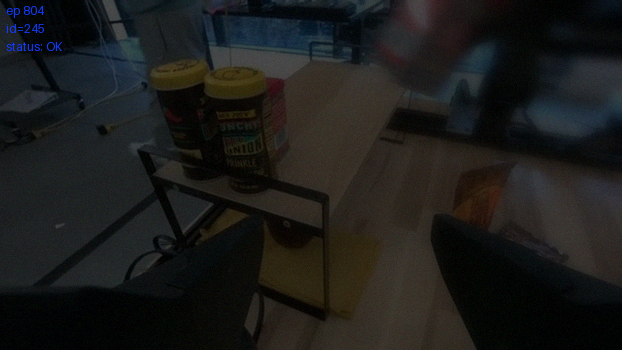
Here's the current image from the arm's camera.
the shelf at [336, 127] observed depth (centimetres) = 40
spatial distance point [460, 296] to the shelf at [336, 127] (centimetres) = 33
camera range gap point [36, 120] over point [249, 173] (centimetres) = 210
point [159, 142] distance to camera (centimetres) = 216
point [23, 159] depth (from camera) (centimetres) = 203
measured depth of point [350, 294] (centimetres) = 37
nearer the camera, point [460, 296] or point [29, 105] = point [460, 296]
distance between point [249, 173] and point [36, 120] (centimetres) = 299
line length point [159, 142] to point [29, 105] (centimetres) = 113
